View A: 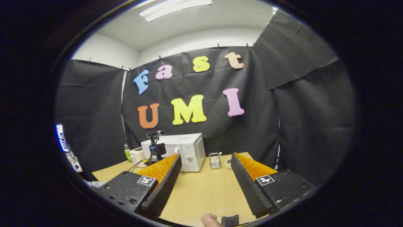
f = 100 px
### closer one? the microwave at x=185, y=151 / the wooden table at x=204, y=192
The wooden table

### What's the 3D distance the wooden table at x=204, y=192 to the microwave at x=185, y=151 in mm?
~303 mm

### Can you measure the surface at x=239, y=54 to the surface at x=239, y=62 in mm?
~155 mm

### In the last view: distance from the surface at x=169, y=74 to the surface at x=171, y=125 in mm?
~685 mm

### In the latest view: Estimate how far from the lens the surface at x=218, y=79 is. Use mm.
~982 mm

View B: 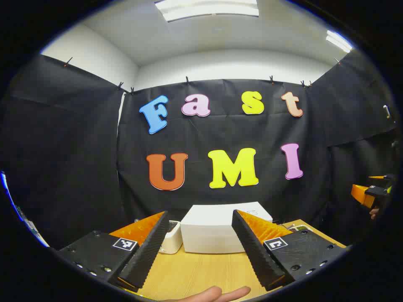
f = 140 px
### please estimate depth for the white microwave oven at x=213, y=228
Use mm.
~454 mm

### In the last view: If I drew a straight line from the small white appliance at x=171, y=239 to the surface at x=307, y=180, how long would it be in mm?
~991 mm

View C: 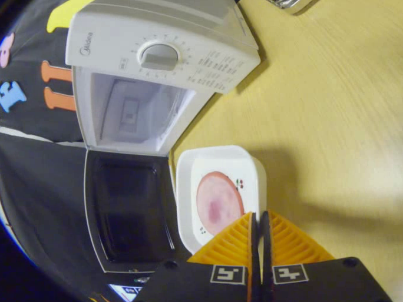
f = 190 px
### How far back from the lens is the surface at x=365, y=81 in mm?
~101 mm

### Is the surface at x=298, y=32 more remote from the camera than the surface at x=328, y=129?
Yes

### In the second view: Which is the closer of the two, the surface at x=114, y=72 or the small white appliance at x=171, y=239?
The small white appliance at x=171, y=239

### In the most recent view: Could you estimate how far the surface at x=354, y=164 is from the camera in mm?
~113 mm

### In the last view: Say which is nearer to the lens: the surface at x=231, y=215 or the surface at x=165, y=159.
The surface at x=231, y=215

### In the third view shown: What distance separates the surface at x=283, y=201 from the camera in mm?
~181 mm

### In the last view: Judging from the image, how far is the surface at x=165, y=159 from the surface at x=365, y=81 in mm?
~500 mm

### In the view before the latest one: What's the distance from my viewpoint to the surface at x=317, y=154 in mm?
~768 mm

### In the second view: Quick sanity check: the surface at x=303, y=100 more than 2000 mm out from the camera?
No

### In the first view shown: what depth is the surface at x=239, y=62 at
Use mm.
~957 mm

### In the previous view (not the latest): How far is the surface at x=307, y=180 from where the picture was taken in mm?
~751 mm

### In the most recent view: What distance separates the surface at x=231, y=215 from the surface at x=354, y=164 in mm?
~128 mm

